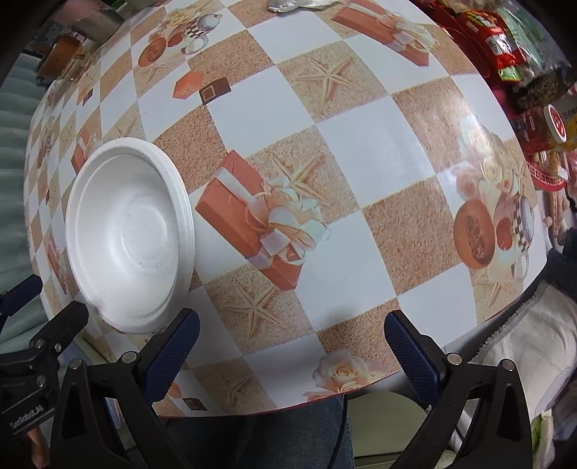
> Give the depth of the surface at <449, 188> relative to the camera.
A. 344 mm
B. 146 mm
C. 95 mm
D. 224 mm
B. 146 mm
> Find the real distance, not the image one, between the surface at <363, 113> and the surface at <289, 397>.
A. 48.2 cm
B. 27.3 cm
B. 27.3 cm
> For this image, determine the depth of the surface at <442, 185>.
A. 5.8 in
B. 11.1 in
A. 5.8 in
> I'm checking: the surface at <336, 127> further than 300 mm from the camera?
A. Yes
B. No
B. No
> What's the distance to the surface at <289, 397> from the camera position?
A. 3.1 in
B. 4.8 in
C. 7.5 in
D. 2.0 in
C. 7.5 in
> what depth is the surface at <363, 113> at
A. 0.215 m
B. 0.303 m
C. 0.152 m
C. 0.152 m
